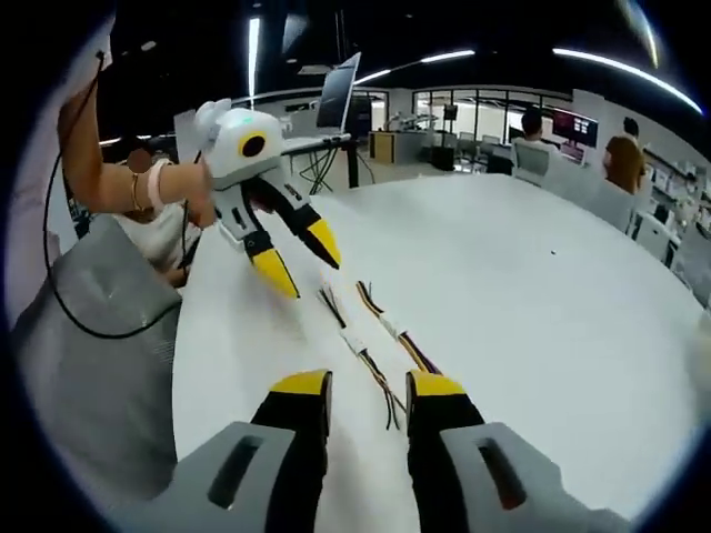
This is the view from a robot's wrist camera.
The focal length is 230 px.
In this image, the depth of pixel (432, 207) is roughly 50.2 cm.
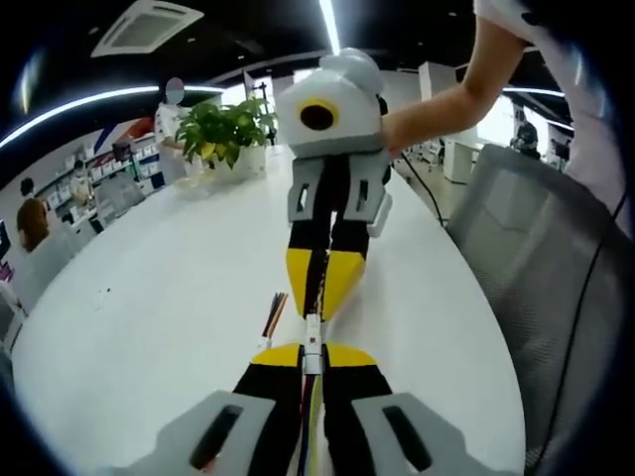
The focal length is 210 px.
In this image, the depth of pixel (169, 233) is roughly 40.9 cm.
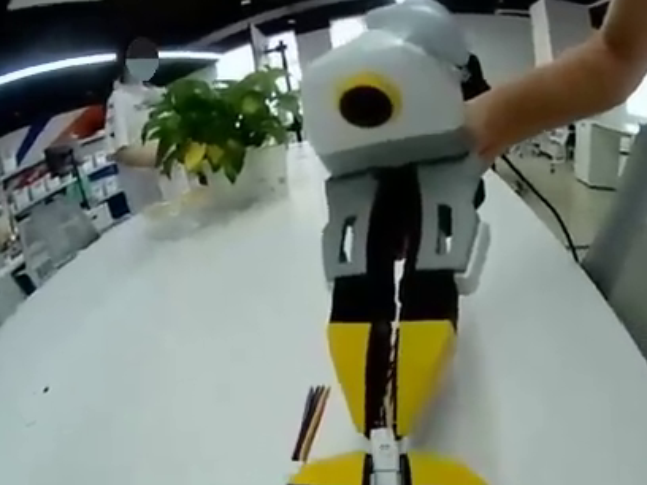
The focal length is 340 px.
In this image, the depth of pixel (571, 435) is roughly 12.4 cm.
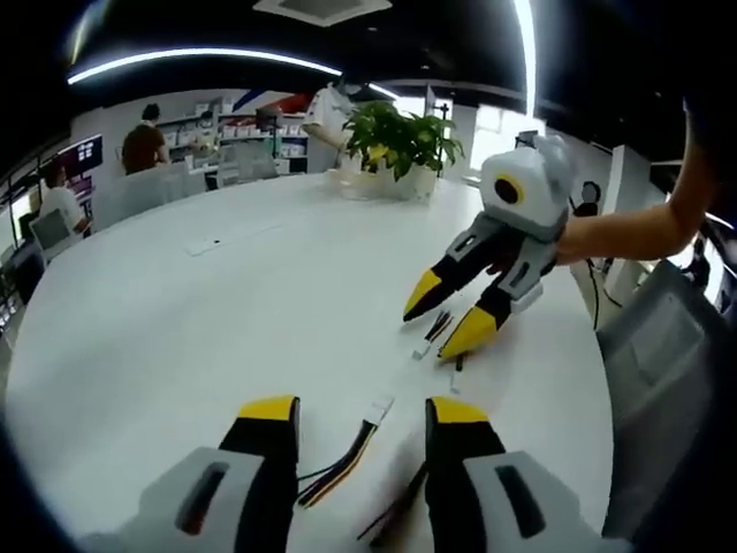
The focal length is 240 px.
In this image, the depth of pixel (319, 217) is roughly 50.6 cm.
